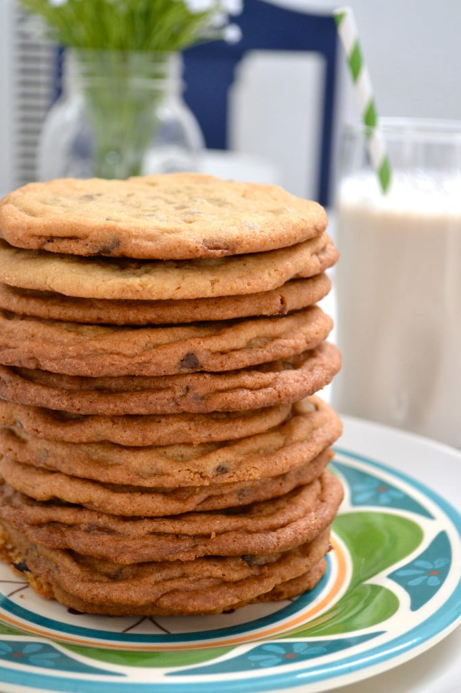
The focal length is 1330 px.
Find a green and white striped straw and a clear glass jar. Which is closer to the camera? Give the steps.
Green and white striped straw: pixel (364, 93), depth ≈ 48.8 cm
Clear glass jar: pixel (119, 118), depth ≈ 64.7 cm
Comparison: 48.8 < 64.7
Closer to the camera: green and white striped straw
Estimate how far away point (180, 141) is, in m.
0.675
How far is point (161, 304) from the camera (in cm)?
35.8
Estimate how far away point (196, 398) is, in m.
0.357
